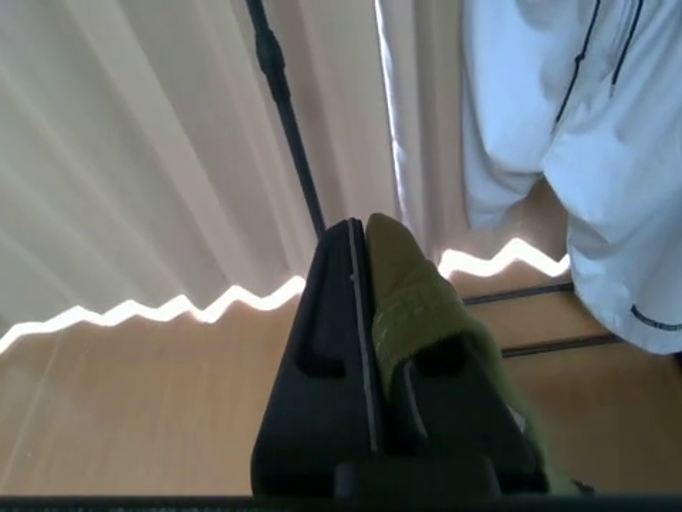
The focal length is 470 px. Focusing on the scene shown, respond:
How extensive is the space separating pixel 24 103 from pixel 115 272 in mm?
555

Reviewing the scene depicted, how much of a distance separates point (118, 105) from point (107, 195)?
8.95 inches

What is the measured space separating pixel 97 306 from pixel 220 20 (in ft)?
3.393

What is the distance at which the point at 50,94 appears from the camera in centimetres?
80.7

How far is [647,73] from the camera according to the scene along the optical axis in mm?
562

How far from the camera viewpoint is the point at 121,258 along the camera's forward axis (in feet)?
3.958

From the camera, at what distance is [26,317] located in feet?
4.752

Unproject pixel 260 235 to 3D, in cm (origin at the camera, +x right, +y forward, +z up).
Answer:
(-20.6, 116.3, 5.1)

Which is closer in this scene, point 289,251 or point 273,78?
point 273,78

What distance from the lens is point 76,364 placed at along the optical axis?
4.500 ft

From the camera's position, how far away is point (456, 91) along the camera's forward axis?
0.859 m

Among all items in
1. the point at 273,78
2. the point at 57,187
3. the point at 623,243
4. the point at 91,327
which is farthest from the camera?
the point at 91,327

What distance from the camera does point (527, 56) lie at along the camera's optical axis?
722mm

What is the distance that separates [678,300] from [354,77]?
25.70 inches

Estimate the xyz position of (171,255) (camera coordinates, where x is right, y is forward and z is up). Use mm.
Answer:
(-445, 1192, 1)

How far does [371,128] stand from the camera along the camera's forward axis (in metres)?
0.914

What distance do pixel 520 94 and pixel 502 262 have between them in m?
0.641

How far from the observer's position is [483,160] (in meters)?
0.920

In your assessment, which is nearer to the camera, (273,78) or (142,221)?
(273,78)

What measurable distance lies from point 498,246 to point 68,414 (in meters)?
1.280

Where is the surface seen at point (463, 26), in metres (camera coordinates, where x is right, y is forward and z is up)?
(0.198, 0.760, 0.373)

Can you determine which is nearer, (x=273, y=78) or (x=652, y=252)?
(x=273, y=78)

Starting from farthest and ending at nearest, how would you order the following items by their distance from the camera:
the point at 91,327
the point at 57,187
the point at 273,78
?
the point at 91,327 → the point at 57,187 → the point at 273,78
